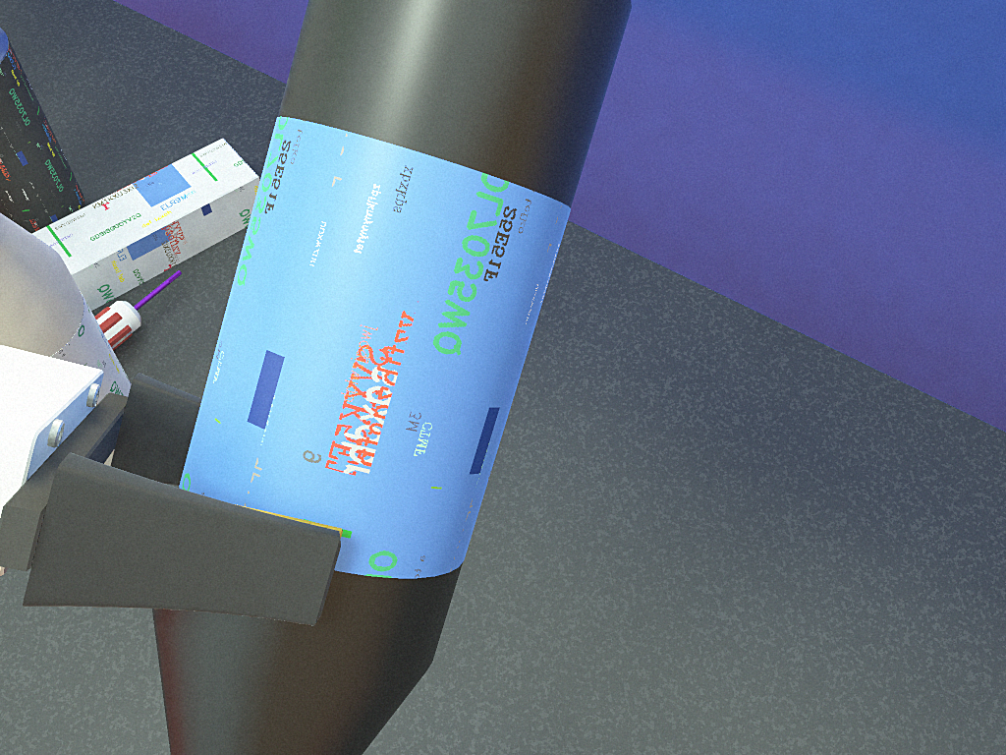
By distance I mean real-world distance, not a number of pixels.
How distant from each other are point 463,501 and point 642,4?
1.821 feet

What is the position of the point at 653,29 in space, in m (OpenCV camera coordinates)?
(0.102, -0.235, 0.675)

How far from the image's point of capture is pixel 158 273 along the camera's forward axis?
632 millimetres

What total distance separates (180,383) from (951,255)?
0.51 m

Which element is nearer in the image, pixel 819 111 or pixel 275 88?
pixel 819 111

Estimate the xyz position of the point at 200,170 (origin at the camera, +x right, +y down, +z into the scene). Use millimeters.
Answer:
(-191, -131, 633)

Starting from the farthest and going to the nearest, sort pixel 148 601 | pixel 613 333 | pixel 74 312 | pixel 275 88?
pixel 275 88 → pixel 613 333 → pixel 74 312 → pixel 148 601

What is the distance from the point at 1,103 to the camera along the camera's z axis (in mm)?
560

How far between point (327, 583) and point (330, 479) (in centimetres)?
1.8

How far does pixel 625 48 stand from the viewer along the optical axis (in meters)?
0.70

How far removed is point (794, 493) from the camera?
0.56 meters

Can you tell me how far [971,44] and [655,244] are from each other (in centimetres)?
31.3

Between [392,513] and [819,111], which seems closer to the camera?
[392,513]

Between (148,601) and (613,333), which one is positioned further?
(613,333)

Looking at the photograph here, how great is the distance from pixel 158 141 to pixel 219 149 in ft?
0.27

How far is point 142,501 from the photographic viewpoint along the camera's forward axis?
0.529 ft

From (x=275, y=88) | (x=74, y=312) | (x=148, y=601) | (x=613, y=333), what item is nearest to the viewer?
(x=148, y=601)

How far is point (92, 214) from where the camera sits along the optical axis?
0.61 meters

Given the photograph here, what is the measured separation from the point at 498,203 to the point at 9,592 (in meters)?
0.45

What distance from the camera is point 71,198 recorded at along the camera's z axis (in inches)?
25.19

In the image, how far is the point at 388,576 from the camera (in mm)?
184

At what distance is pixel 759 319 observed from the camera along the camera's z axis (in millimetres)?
621

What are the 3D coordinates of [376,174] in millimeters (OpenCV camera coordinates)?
(-22, -35, 171)
